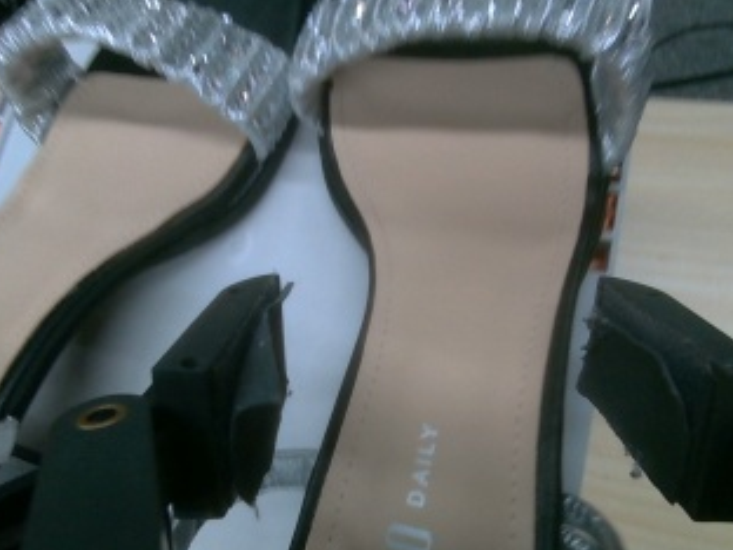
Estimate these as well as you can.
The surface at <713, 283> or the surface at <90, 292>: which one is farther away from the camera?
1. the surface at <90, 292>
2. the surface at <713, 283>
2
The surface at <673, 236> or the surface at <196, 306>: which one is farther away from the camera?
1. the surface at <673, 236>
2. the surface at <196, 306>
1
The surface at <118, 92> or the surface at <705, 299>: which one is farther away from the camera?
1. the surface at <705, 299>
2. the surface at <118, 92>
1
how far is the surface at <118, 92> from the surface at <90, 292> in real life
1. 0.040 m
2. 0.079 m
2
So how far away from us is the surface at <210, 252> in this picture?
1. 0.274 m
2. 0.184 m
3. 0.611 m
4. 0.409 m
2
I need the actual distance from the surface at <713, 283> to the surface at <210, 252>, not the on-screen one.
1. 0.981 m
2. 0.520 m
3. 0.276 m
3
